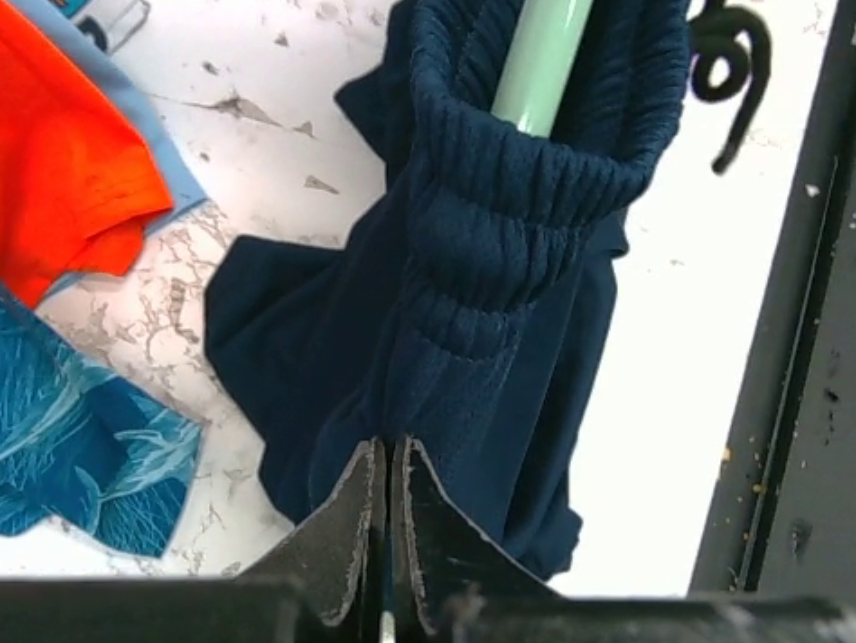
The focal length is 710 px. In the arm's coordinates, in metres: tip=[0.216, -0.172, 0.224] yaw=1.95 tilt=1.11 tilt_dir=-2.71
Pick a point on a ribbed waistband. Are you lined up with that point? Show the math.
Ribbed waistband: pixel (515, 259)
Where the gripper would land if lowered vertically: (444, 500)
Offset right in the picture: about 0.029 m
Offset up in the picture: about 0.049 m
Picture right, in the arm's axes = (cos(yaw), sin(yaw)) = (cos(1.95), sin(1.95)) = (-0.370, 0.929)
Picture up, in the arm's axes = (-sin(yaw), cos(yaw)) = (-0.929, -0.370)
Move = offset right * picture right + offset up * picture up = 0.029 * (-0.370, 0.929) + 0.049 * (-0.929, -0.370) = (-0.056, 0.009) m
New position = tip + move = (0.216, -0.172) + (-0.056, 0.009) = (0.160, -0.163) m
Distance to move = sqrt((-0.056)^2 + 0.009^2) = 0.057 m
Lined up (within 0.02 m)? 0.057 >= 0.02, so no
